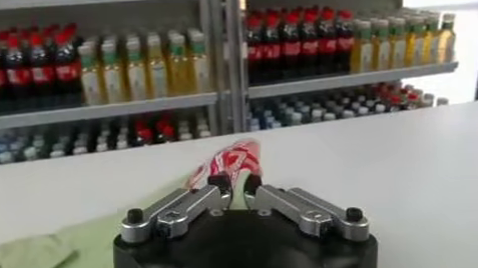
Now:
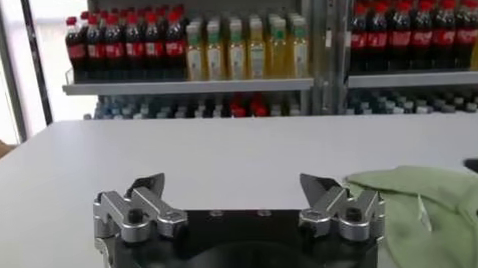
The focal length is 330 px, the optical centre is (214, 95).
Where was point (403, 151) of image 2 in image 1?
[298, 164]
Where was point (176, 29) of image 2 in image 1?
[67, 51]
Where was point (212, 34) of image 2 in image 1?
[109, 54]
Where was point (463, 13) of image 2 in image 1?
[341, 23]
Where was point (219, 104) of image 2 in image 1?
[124, 126]
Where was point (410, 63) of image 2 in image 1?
[302, 71]
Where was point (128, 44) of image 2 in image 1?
[10, 70]
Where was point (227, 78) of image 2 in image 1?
[129, 99]
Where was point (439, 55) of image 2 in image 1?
[325, 61]
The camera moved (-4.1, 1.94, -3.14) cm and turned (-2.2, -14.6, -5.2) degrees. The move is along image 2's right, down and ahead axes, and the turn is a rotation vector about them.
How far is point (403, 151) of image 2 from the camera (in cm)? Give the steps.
Match in image 1: (298, 164)
Lens distortion: small
Corrected for the turn = (298, 164) rotated by (2.2, 14.6, 5.2) degrees = (388, 169)
Parallax in y = 169 - 151 = 18 px
Pixels from centre = 169 - 95 = 74 px
Depth = (focal length · move down - pixels from centre · move ahead) / parallax = (330 · 1.94 - 74 · (-3.14)) / 18 = (640.2 - (-232.36)) / 18 = 872.56 / 18 = 48.5 cm
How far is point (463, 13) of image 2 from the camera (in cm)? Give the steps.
Match in image 1: (341, 23)
Lens distortion: small
Corrected for the turn = (341, 23) rotated by (2.2, 14.6, 5.2) degrees = (461, 15)
Parallax in x = 461 - 463 = -2 px, too small to triangulate
Depth ≈ 105.7 cm
